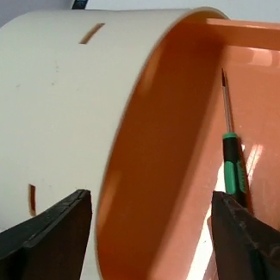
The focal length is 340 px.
gripper has to go right for the drawer at pixel (x=272, y=78)? (yes/no) -> yes
Please tell me the depth of the drawer at pixel (x=272, y=78) as seen from the camera. In inches, please. Digits only. -> 8.8
